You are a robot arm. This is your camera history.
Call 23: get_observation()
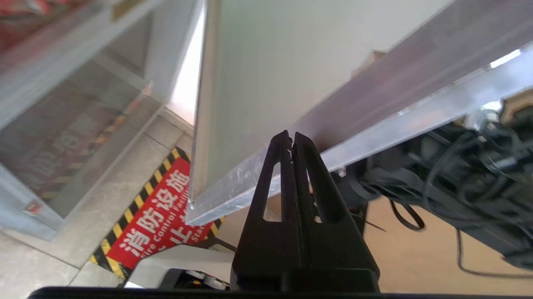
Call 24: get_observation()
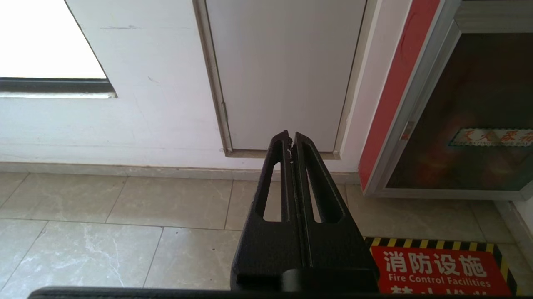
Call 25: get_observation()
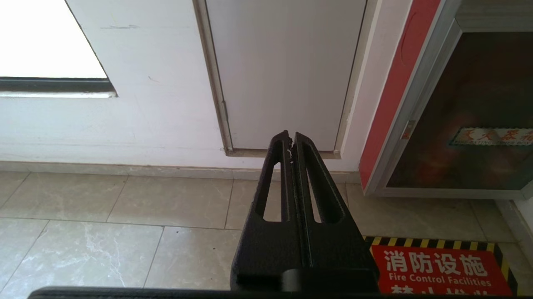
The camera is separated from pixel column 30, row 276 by 1.164 m.
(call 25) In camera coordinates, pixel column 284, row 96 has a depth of 1.108 m.
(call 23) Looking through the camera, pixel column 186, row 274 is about 1.038 m away.
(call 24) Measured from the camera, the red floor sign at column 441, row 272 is 1.114 m away.
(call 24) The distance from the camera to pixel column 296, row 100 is 1.114 m.
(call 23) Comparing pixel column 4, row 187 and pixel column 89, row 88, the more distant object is pixel column 89, row 88.
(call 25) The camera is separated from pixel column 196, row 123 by 1.202 m.
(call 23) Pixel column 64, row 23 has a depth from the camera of 0.353 m.
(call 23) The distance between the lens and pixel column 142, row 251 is 1.128 m.
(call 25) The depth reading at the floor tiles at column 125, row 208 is 1.367 m.
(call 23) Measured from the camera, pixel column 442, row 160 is 0.311 m away.
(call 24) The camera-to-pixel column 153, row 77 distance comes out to 1.034 m.
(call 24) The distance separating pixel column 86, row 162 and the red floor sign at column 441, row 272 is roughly 1.802 m.
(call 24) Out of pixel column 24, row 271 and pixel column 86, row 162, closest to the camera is pixel column 24, row 271.
